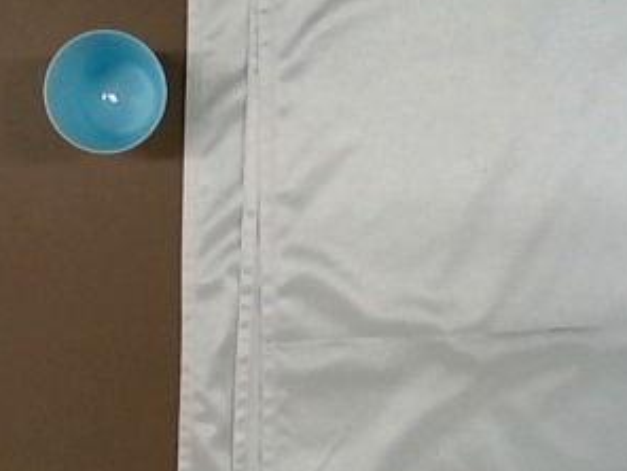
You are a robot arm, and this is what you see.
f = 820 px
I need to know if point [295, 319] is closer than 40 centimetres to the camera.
no
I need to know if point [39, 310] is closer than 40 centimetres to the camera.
no
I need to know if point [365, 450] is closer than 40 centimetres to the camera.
no
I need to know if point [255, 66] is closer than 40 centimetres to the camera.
no
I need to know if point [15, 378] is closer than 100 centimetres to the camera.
yes
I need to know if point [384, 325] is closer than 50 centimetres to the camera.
no
